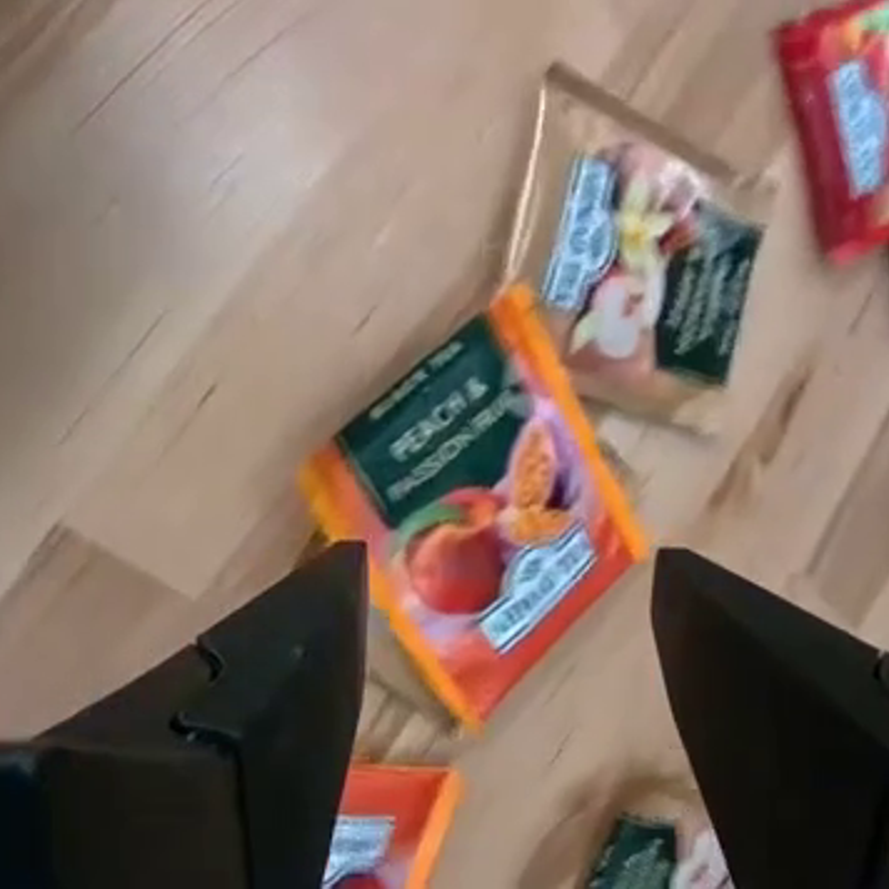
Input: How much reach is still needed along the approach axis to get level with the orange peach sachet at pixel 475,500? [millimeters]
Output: Roughly 59mm
